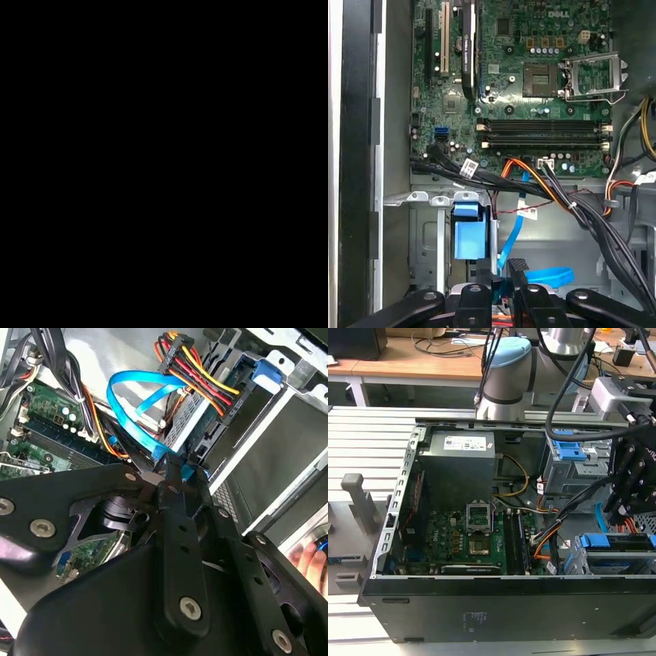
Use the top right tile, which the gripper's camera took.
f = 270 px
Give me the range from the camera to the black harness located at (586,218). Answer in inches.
About 10.8in
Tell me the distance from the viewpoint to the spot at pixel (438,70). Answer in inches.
About 12.7in
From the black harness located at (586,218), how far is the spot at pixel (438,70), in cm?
About 23.5cm
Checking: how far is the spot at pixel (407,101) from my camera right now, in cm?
About 31.9cm
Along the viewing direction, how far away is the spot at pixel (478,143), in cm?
About 33.1cm
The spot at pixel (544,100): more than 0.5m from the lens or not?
No
